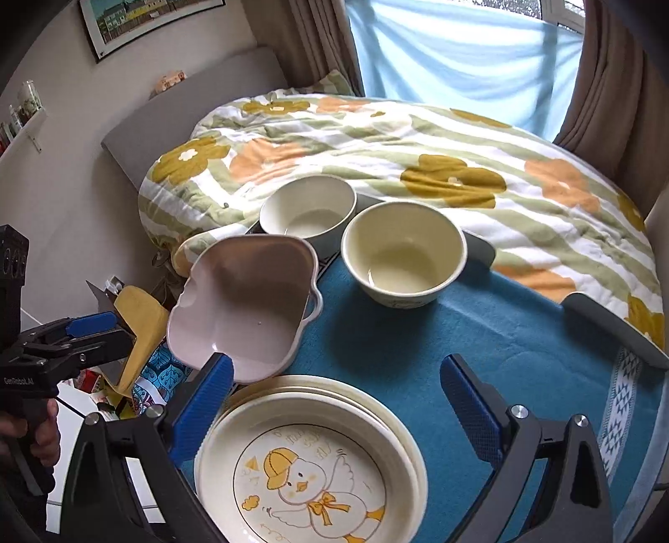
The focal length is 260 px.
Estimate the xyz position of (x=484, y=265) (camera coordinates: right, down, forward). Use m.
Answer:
(0.164, -0.022, 0.247)

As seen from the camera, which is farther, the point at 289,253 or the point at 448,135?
the point at 448,135

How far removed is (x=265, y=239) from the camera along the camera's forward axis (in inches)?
9.71

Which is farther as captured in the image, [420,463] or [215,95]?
[215,95]

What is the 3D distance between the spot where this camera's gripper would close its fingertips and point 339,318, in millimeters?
125

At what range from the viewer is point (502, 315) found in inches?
8.57

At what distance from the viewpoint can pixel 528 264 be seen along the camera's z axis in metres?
0.42

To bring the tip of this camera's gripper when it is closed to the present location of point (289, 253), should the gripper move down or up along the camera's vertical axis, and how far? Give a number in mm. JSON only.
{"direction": "up", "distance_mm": 66}

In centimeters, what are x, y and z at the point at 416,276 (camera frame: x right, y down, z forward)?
(8.4, -0.9, 25.4)

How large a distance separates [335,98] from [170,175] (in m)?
0.81

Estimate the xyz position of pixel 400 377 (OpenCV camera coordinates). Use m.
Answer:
(0.059, 0.081, 0.212)

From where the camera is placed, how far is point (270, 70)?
3.443 feet

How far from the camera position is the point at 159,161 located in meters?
0.71

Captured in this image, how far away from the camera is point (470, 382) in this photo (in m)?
0.08

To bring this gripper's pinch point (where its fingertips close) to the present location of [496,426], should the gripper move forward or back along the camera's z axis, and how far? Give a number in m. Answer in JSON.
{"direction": "back", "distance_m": 0.069}

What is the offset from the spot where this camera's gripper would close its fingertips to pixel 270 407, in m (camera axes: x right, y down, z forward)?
(-0.052, 0.060, 0.055)

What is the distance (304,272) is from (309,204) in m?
0.12

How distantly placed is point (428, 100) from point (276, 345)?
1.38 m

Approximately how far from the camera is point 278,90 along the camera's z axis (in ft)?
3.51

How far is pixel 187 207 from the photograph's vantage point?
25.72 inches

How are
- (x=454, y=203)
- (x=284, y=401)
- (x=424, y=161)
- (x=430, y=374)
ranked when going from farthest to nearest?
(x=424, y=161) > (x=454, y=203) > (x=430, y=374) > (x=284, y=401)

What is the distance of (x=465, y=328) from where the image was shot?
0.728ft

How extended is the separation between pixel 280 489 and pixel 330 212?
29.8 cm

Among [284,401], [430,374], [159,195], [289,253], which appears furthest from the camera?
[159,195]

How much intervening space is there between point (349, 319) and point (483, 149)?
0.75 metres

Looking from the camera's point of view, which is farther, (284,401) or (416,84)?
(416,84)

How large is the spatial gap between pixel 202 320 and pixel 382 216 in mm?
219
